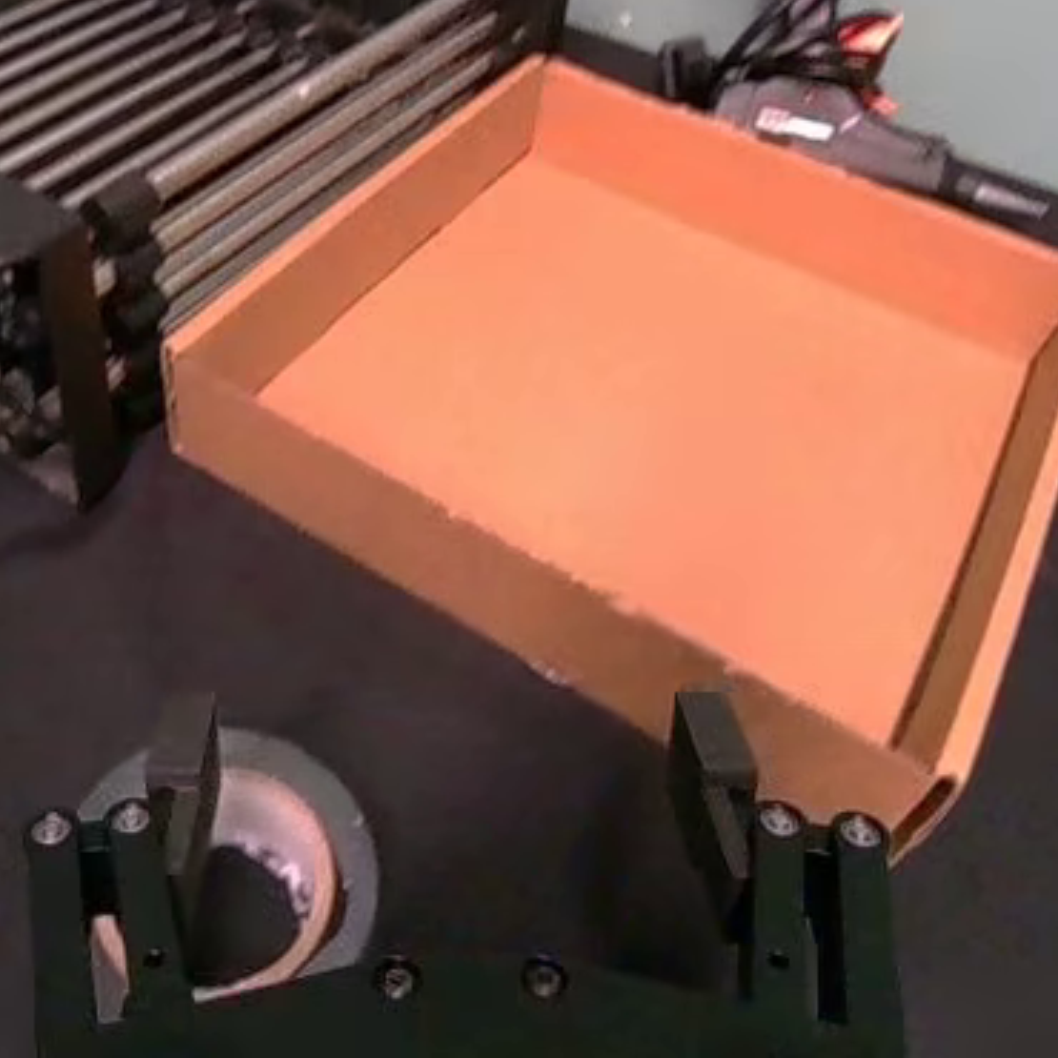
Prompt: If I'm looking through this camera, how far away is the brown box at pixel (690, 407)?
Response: 336 mm

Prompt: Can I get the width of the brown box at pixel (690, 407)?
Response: 201 mm

